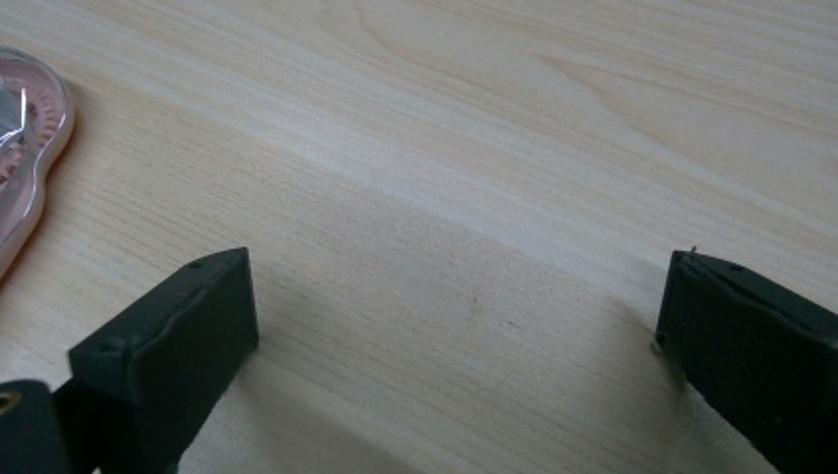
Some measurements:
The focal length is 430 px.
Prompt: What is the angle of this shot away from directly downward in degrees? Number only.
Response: 27

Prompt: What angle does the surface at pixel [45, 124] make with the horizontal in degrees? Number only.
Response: 6

